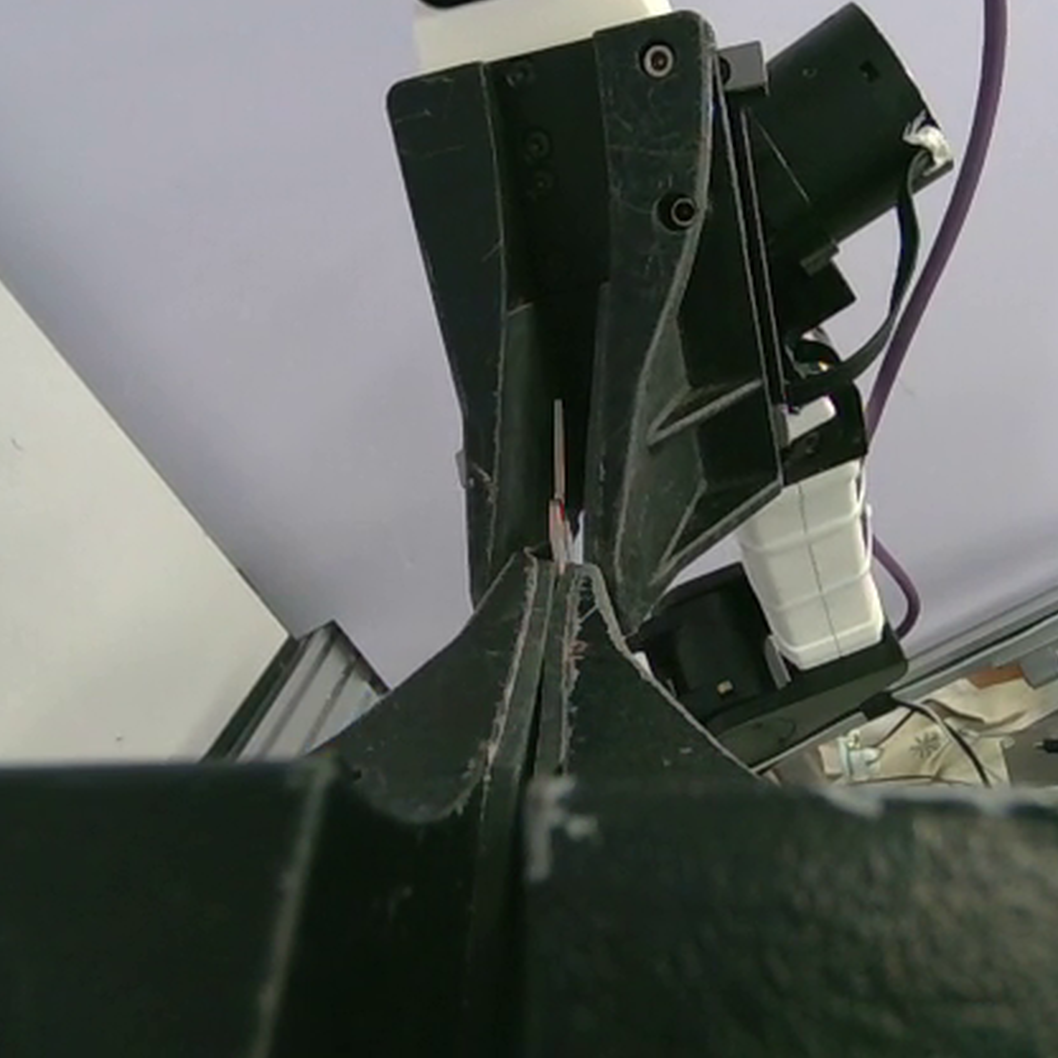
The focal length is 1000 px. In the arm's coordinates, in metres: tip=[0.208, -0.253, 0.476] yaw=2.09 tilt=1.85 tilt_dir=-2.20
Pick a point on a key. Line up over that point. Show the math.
Key: pixel (555, 466)
Going straight down, the gripper lands: left of the image
Offset right in the image ~ -0.004 m
Offset up in the image ~ 0.032 m
Image right, in the arm's axes = (cos(yaw), sin(yaw)) = (cos(2.09), sin(2.09)) = (-0.496, 0.868)
Image up, in the arm's axes = (-sin(yaw), cos(yaw)) = (-0.868, -0.496)
Move = offset right * image right + offset up * image up = -0.004 * (-0.496, 0.868) + 0.032 * (-0.868, -0.496) = (-0.026, -0.019) m
Goal = tip + move = (0.208, -0.253) + (-0.026, -0.019) = (0.182, -0.272) m
Distance to move = sqrt((-0.026)**2 + (-0.019)**2) = 0.032 m
Already lined up (within 0.02 m)? 0.032 >= 0.02, so no
